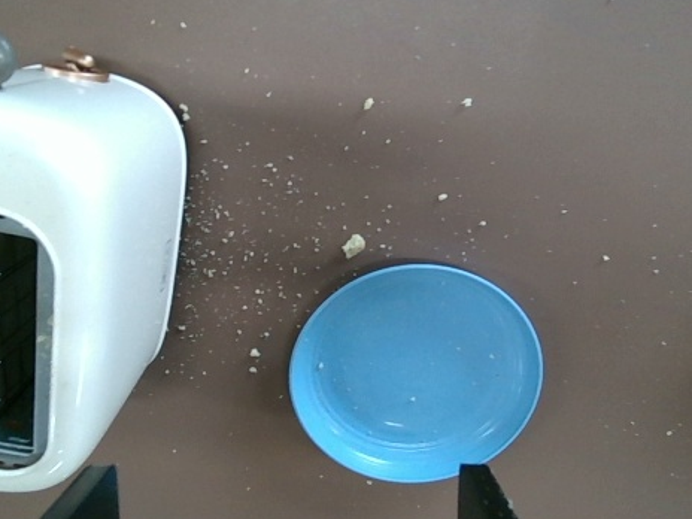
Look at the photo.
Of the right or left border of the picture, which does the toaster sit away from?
right
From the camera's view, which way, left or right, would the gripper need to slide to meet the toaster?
left
